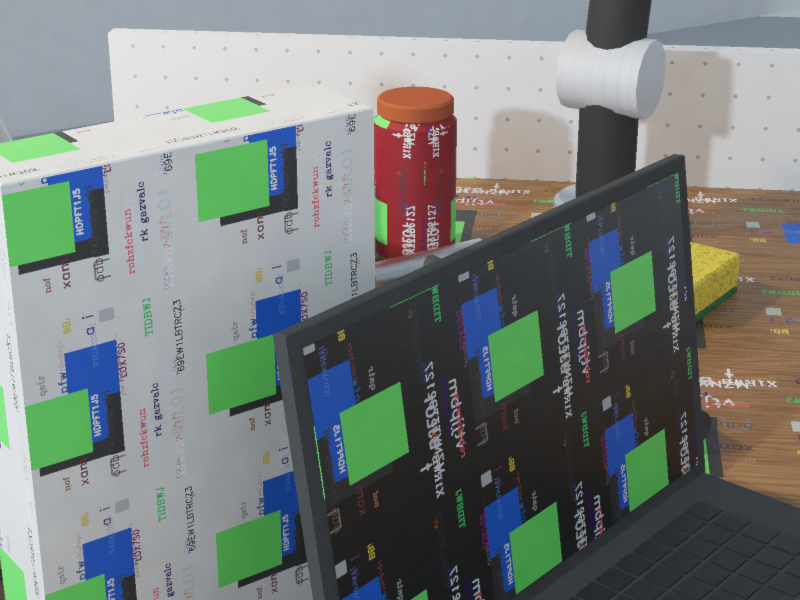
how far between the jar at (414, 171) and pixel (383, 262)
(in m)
About 0.08 m

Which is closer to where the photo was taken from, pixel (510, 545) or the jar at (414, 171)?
Pixel (510, 545)

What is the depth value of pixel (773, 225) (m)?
About 1.41 m

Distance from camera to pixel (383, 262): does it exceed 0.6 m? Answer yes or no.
Yes

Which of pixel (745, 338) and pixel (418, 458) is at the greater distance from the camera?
Pixel (745, 338)

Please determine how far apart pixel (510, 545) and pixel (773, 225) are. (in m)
About 0.67 m

